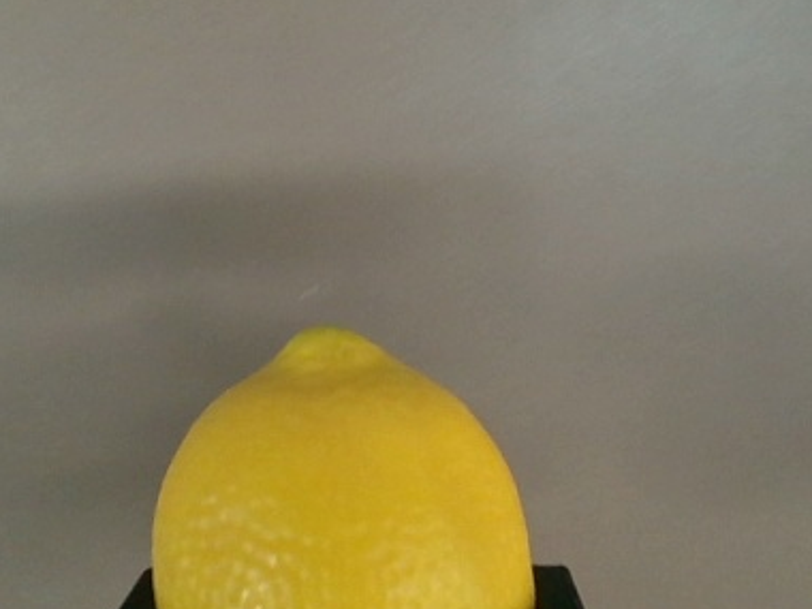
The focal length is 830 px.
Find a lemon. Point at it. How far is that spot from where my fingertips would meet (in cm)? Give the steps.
Where the fingertips would meet: pixel (356, 599), depth ≈ 16.4 cm
Lemon: pixel (347, 582), depth ≈ 11.8 cm
Forward = object depth - fingertip depth = 11.8 - 16.4 = -4.6 cm
Right of the fingertips ≈ 0.2 cm
Down from the fingertips ≈ -1.9 cm
Distance = √(forward² + right² + down²) = √((-4.6)² + 0.2² + (-1.9)²) = 5.0 cm
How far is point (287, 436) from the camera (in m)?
0.131
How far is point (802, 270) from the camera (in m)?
0.281
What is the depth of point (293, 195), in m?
0.282
